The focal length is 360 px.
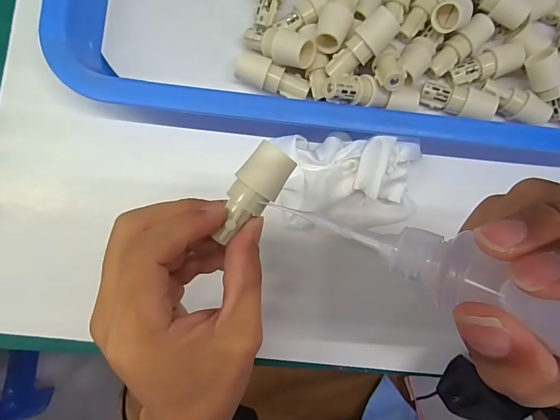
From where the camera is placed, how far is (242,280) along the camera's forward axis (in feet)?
0.56

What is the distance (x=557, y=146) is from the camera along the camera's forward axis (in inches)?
9.95

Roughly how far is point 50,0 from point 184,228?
0.20 meters

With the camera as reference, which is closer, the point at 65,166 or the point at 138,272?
the point at 138,272

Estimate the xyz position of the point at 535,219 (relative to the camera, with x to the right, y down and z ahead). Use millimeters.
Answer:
(78, 3, 106)

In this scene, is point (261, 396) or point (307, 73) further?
point (261, 396)

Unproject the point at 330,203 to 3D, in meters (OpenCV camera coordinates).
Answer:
(0.036, -0.005, 0.251)

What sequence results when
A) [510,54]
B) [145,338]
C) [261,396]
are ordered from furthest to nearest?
[261,396], [510,54], [145,338]

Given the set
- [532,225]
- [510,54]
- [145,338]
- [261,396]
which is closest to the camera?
[532,225]

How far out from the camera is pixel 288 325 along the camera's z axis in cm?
26.6

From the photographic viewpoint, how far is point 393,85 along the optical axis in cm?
24.3

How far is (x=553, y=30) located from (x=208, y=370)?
1.159 ft

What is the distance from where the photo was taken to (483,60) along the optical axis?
264 millimetres

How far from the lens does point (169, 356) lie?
15.2 centimetres

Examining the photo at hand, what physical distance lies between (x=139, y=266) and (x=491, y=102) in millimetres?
258

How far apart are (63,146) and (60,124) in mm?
15

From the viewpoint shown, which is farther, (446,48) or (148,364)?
(446,48)

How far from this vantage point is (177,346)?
15.3 centimetres

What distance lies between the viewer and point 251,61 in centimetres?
25.2

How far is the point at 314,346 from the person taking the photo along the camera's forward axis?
264 millimetres

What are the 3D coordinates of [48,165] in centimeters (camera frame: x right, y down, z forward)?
(-16.4, -3.2, 26.4)

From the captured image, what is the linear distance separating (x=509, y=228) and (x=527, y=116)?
21.0 cm

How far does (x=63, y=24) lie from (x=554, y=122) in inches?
14.20
